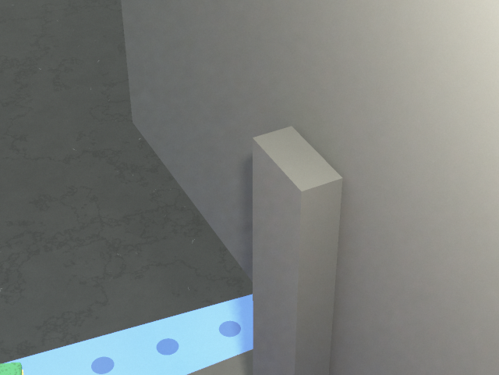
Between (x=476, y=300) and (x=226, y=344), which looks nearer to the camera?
(x=476, y=300)

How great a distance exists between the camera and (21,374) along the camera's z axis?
71.2 cm

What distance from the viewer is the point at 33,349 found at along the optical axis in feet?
5.51

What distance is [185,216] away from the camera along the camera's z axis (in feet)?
6.47

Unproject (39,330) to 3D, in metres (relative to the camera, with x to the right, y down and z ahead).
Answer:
(-0.381, 0.258, 1.716)

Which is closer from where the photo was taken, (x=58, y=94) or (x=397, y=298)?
(x=397, y=298)

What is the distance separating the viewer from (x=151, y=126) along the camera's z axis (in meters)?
0.79

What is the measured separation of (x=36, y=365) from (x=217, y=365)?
14.7 cm

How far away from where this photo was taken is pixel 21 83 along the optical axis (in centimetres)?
239.0

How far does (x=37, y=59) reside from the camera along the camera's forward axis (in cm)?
248.2

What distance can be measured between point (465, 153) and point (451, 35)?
50mm

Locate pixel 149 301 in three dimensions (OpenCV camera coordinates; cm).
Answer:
(-18.7, 21.4, 177.2)

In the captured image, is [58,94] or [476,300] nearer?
[476,300]

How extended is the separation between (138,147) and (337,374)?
1.63 m

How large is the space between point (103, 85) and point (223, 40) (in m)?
1.83

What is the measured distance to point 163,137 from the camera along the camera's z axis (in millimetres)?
768

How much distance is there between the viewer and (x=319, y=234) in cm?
51.5

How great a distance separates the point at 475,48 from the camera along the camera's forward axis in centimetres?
36.9

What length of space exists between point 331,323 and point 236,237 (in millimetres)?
136

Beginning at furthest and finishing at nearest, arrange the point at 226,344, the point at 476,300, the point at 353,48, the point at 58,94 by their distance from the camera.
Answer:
the point at 58,94, the point at 226,344, the point at 353,48, the point at 476,300

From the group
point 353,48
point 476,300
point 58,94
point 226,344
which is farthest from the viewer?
point 58,94

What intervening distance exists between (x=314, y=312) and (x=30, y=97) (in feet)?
6.24

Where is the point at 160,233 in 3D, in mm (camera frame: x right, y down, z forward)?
(-182, 94, 1926)
